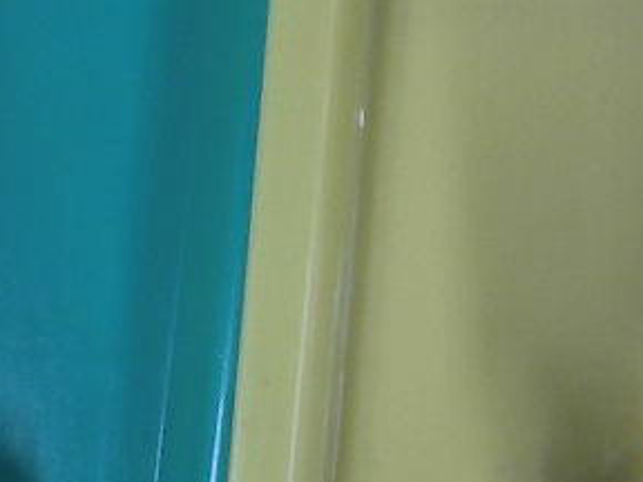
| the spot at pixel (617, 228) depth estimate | 0.247 meters. |
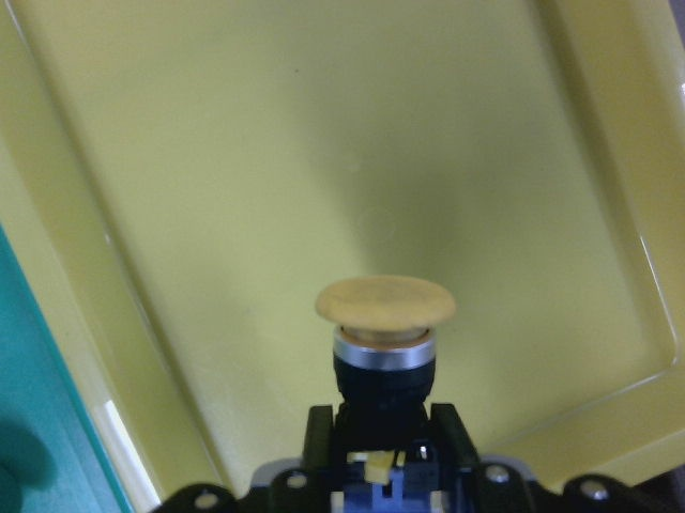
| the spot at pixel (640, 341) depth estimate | 0.227 meters. |
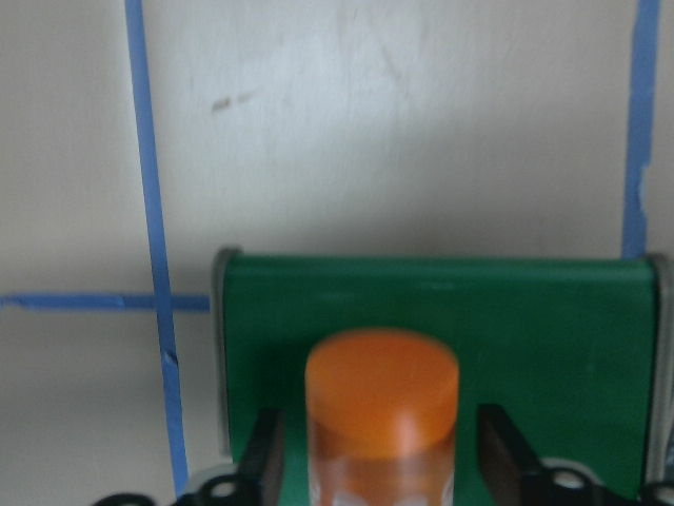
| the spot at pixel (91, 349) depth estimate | 0.305 meters. |
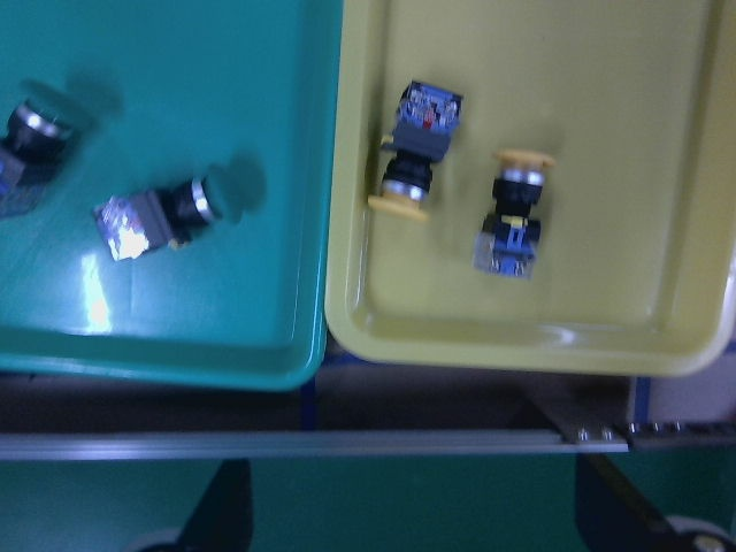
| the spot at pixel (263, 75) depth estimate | 0.327 meters. |
